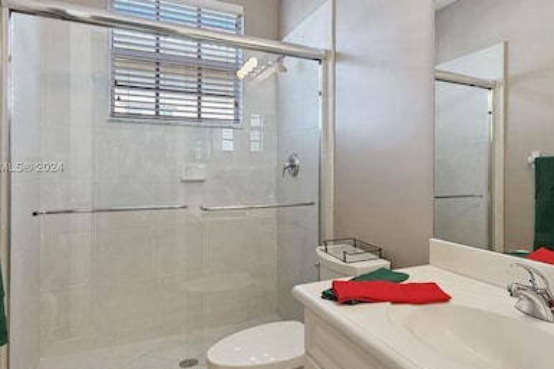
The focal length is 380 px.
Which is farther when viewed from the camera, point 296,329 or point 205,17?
point 205,17

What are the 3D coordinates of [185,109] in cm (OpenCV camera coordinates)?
(-52, -45, 239)

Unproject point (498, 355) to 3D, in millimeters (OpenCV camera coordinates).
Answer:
(536, 412, 866)

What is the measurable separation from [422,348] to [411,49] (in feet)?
3.88

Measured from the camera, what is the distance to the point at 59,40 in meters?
2.21

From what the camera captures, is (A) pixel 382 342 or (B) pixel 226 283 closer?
(A) pixel 382 342

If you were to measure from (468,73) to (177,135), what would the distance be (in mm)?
1715

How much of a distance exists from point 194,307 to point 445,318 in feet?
5.79

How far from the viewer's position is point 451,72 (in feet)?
4.17

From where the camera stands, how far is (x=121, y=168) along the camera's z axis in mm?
2394

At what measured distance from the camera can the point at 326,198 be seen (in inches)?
87.4

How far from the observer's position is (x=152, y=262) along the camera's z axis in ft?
8.13

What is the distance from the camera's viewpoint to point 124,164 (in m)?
2.39

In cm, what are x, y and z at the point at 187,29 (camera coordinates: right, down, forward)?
(-43, -79, 200)

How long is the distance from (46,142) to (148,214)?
632 mm

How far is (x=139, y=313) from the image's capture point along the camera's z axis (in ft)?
8.21

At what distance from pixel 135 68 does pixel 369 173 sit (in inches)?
60.2

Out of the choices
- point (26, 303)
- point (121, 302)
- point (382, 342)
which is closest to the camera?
point (382, 342)

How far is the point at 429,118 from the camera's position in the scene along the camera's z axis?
1390 millimetres

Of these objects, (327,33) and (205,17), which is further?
(205,17)

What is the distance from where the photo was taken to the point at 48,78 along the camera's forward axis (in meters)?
2.25

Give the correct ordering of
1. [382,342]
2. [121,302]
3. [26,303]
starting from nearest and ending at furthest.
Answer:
[382,342] < [26,303] < [121,302]

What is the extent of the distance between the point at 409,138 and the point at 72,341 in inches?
85.0
